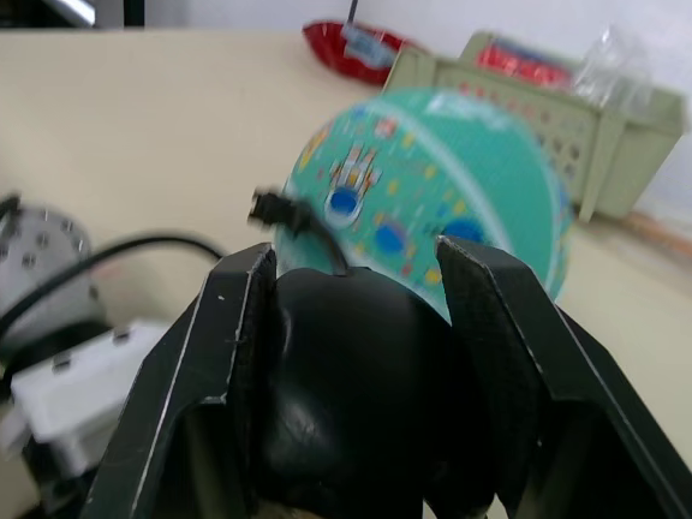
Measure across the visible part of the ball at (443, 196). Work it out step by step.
Real span ≈ 14.9 cm
Edge pixels: (323, 126), (565, 268)
Span in the image = √((565 - 323)² + (268 - 126)²) = 281 px
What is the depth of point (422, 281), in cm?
21.2
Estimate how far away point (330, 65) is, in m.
0.720
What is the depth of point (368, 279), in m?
0.087
